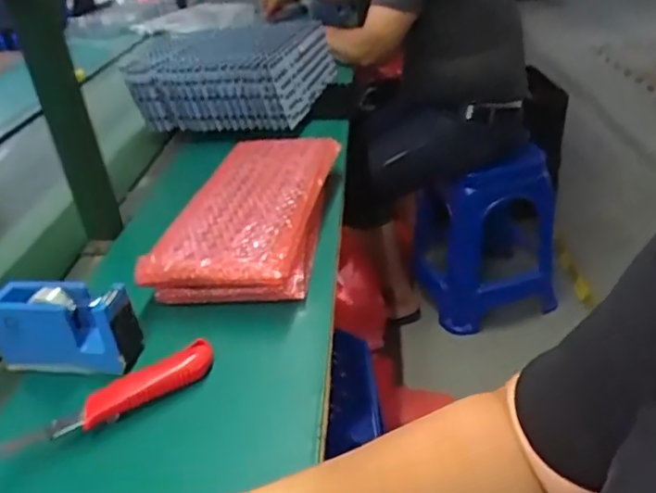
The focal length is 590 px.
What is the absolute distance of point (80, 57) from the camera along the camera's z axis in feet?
8.037

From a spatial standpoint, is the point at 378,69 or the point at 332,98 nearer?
the point at 332,98

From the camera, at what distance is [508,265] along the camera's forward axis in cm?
176.8

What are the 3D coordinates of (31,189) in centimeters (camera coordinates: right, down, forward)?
(-53.3, -10.3, 106.6)

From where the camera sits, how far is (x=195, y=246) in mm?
660

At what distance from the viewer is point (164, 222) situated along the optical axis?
0.904 m

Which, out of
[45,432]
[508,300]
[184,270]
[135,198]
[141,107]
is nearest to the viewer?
[45,432]

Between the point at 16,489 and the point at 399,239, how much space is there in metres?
1.335

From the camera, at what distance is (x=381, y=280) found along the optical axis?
169.9 centimetres

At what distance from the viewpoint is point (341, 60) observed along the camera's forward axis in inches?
53.31

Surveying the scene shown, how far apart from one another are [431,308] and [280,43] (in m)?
0.942

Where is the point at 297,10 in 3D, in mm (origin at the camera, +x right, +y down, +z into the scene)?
(-101, -788, 1979)

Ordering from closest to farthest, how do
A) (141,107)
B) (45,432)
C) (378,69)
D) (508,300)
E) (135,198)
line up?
(45,432) < (135,198) < (141,107) < (378,69) < (508,300)

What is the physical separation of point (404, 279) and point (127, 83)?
3.171 feet

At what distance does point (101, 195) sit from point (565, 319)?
1.418 m

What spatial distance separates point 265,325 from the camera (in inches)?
24.60

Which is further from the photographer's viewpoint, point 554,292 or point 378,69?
point 554,292

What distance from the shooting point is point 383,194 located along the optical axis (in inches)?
61.13

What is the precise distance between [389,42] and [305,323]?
0.999m

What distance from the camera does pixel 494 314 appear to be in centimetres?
165.4

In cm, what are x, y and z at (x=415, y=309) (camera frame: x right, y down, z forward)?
(25.6, 18.6, 173.4)

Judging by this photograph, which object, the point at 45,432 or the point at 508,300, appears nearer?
the point at 45,432

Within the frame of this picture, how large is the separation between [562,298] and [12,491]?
63.14 inches
